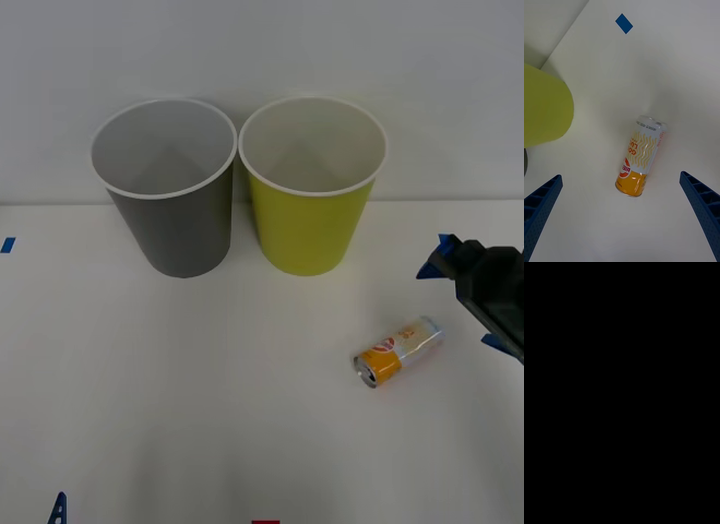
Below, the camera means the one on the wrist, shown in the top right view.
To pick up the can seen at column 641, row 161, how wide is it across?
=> 1.8 in
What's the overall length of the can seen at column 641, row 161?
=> 5.2 in
